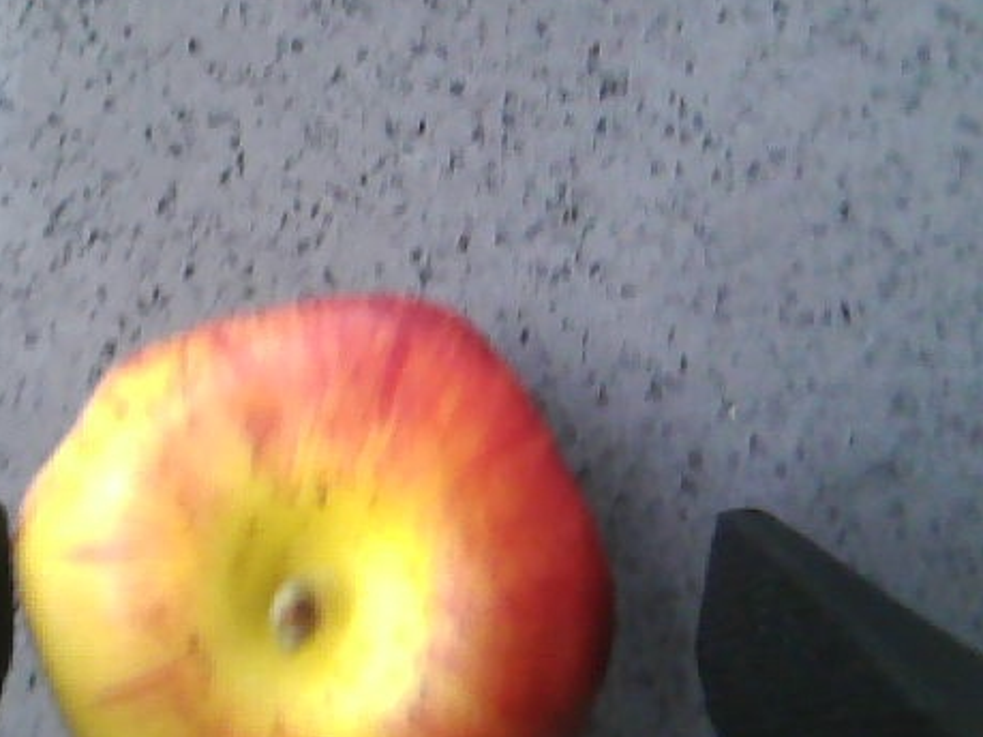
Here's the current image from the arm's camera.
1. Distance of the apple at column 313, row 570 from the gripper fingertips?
0.6 cm
